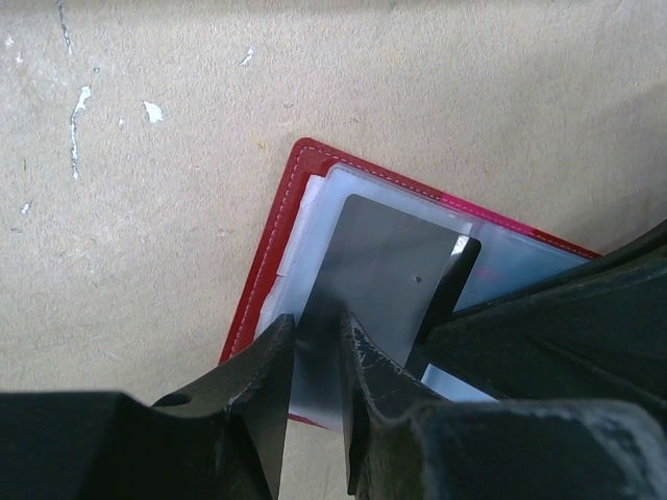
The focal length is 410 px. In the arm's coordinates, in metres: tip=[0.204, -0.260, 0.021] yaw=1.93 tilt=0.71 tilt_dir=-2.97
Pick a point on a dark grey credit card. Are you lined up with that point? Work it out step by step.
Dark grey credit card: at (390, 259)
Where the gripper would land if lowered straight down: (315, 320)
Offset right in the picture ≈ 0.027 m
Offset up in the picture ≈ 0.023 m
Picture right, in the arm's axes = (cos(yaw), sin(yaw)) = (cos(1.93), sin(1.93)) = (-0.352, 0.936)
Picture up, in the arm's axes = (-sin(yaw), cos(yaw)) = (-0.936, -0.352)
Move = offset right * picture right + offset up * picture up = 0.027 * (-0.352, 0.936) + 0.023 * (-0.936, -0.352) = (-0.031, 0.017) m
New position = tip + move = (0.204, -0.260) + (-0.031, 0.017) = (0.173, -0.243) m
Length of the move = sqrt((-0.031)^2 + 0.017^2) = 0.035 m
Lined up (within 0.02 m)? 0.035 >= 0.02, so no
